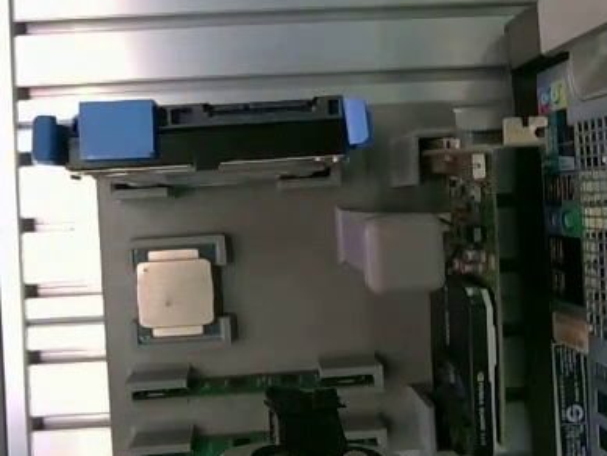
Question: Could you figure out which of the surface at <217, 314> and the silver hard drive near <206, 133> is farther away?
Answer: surface at <217, 314>

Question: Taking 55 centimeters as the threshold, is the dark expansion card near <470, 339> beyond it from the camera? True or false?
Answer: false

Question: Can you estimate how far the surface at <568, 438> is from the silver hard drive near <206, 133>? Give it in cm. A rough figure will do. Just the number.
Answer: 29

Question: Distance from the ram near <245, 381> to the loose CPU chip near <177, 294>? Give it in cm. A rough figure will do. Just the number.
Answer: 7

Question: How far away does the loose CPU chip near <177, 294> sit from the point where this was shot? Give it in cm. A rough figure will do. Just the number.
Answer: 35

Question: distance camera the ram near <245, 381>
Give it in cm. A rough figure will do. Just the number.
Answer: 37

